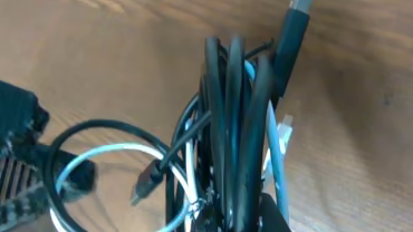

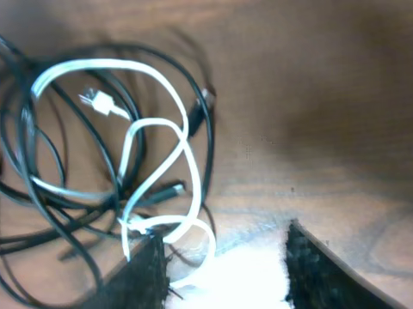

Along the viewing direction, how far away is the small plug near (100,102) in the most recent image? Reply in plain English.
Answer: 0.263 meters from the camera.
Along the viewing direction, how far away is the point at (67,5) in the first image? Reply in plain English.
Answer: 0.593 meters or so.
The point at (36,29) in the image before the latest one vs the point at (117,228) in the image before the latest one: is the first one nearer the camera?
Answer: Nope
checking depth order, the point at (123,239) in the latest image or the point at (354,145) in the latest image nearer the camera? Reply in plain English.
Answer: The nearer one is the point at (354,145) in the latest image.
